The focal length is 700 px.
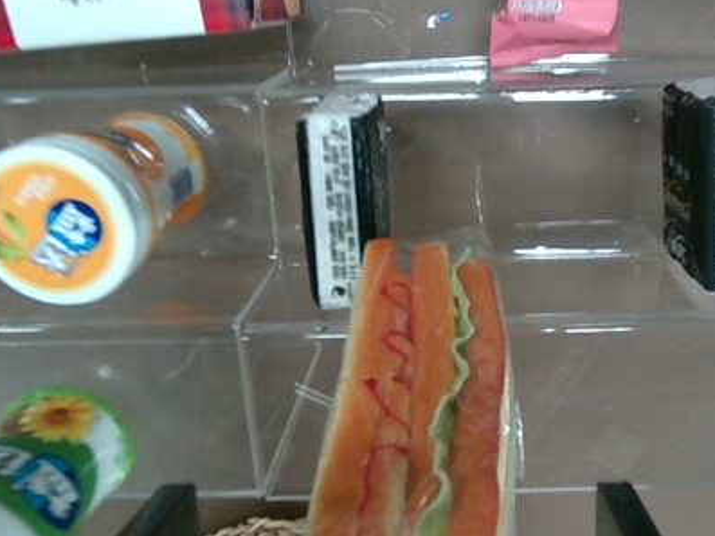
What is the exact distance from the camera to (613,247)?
0.368 meters

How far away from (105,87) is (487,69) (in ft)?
0.646

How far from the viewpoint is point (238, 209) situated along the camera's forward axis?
1.241 feet

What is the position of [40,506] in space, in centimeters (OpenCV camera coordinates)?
(-9.7, 7.4, 23.0)

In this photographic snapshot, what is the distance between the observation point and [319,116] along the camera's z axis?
0.787 feet

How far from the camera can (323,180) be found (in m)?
0.247

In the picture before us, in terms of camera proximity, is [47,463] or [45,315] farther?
[45,315]

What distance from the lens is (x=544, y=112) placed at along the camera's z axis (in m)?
0.361

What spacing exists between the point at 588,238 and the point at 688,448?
0.140 metres

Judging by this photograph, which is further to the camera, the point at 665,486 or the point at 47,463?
the point at 665,486

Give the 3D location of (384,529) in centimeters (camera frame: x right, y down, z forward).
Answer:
(0.7, 6.3, 16.9)

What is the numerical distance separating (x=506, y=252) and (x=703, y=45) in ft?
0.494

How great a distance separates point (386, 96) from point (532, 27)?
8.3 centimetres

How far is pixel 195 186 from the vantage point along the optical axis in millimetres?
298

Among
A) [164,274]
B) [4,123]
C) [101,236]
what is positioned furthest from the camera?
[4,123]

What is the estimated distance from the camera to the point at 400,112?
0.372 m

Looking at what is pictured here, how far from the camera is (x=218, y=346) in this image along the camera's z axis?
269mm

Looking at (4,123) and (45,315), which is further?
(4,123)

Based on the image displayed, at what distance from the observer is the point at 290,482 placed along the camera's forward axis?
0.284m

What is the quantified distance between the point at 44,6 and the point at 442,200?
0.207 m

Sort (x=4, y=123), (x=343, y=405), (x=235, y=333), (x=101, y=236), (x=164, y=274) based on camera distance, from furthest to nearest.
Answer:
(x=4, y=123) → (x=164, y=274) → (x=235, y=333) → (x=101, y=236) → (x=343, y=405)

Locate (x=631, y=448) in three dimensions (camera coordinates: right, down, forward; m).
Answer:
(0.110, 0.073, 0.269)
